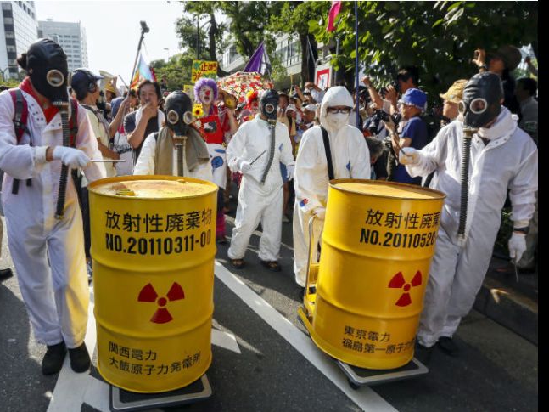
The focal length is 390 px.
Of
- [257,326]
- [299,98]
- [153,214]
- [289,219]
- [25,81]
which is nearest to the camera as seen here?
[153,214]

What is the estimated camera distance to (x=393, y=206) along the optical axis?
2370mm

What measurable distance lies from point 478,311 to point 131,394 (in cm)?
318

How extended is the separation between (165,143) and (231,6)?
22016mm

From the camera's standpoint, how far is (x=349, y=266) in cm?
254

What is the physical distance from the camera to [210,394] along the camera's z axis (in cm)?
224

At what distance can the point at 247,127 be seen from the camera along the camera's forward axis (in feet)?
15.1

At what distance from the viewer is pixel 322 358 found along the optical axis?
2.87m

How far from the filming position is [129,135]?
446 cm

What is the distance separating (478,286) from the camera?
2.97 meters

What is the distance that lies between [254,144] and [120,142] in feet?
6.06

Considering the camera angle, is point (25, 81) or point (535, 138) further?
point (535, 138)

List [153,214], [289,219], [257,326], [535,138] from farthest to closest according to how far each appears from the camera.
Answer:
1. [289,219]
2. [535,138]
3. [257,326]
4. [153,214]

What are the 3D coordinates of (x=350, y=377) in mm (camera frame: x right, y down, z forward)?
(477, 1073, 2484)

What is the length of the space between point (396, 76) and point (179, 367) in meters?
4.55

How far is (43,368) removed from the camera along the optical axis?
2.56 meters

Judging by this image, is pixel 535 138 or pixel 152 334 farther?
pixel 535 138

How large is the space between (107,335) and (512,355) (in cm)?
297

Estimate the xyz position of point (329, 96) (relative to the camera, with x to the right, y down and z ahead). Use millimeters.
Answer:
(473, -941, 3409)

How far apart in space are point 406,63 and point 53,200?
4.18 m

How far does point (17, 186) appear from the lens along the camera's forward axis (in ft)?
7.83

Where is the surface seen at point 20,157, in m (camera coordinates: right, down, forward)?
(-1.40, -0.27, 2.13)

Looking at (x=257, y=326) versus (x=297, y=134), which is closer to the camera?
(x=257, y=326)
